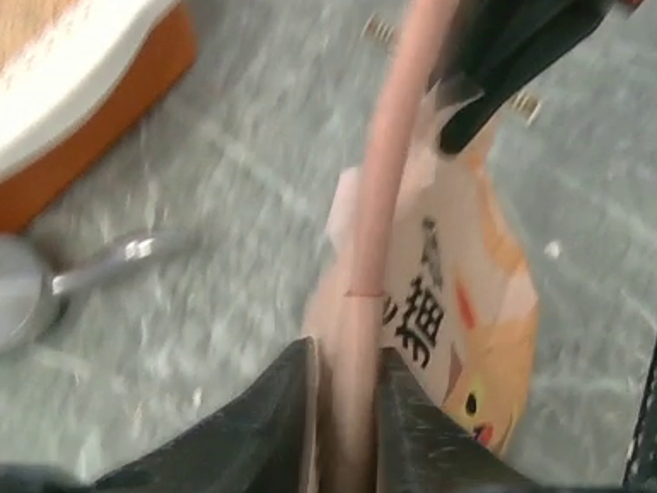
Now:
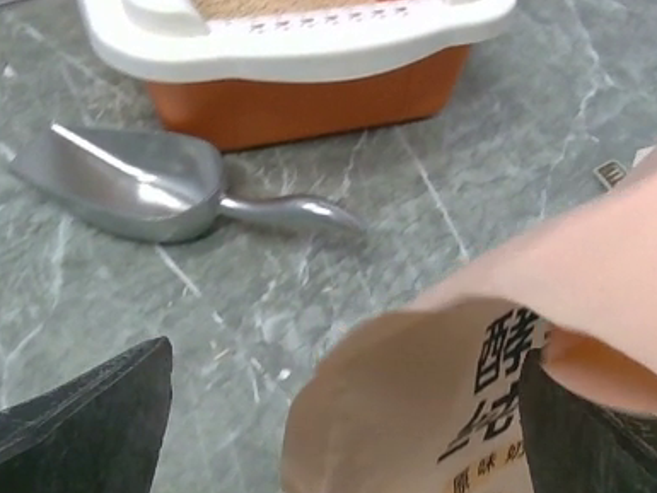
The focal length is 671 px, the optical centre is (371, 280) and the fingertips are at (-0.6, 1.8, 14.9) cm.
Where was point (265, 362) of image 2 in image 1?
[176, 395]
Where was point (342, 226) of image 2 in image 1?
[165, 249]
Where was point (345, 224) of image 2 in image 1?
[171, 244]
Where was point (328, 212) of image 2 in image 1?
[151, 244]
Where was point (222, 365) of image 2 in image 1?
[144, 420]
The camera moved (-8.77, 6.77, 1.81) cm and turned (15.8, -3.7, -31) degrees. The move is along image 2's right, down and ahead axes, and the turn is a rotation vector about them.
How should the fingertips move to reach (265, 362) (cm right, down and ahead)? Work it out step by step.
Same point in image 1: (176, 395)
Lens distortion: small
Without the rotation = (176, 395) rotated by (-15.8, 3.7, 31) degrees = (127, 470)
Shift in x = 127 - 265 = -138 px
Pixels from centre = 127 - 371 = -244 px
Depth = (focal length · move right - pixels from centre · move ahead) / shift = (671 · (-8.77) - (-244) · 1.81) / (-138) = (-5884.67 - (-441.64)) / (-138) = -5443.03 / (-138) = 39.4 cm
Right of the camera = (x - centre x) · depth / focal length = (265 - 371) · 39.4 / 671 = -6.2 cm
Down from the camera = (y - centre y) · depth / focal length = (362 - 280) · 39.4 / 671 = 4.8 cm
From the fingertips = (right, down, depth) - fingertips = (-6.2, 4.8, 39.4) - (-0.6, 1.8, 14.9) = (-5.6, 3.0, 24.5) cm
Between the fingers? no
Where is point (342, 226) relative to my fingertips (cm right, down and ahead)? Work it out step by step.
Same point in image 1: (165, 249)
Lens distortion: small
Without the rotation = (165, 249) rotated by (-15.8, 3.7, 31) degrees = (205, 336)
Shift in x = 205 - 342 = -137 px
Pixels from centre = 205 - 371 = -166 px
Depth = (focal length · move right - pixels from centre · move ahead) / shift = (671 · (-8.77) - (-166) · 1.81) / (-137) = (-5884.67 - (-300.46)) / (-137) = -5584.21 / (-137) = 40.8 cm
Right of the camera = (x - centre x) · depth / focal length = (342 - 371) · 40.8 / 671 = -1.8 cm
Down from the camera = (y - centre y) · depth / focal length = (226 - 280) · 40.8 / 671 = -3.3 cm
From the fingertips = (right, down, depth) - fingertips = (-1.8, -3.3, 40.8) - (-0.6, 1.8, 14.9) = (-1.2, -5.1, 25.9) cm
Between the fingers? no
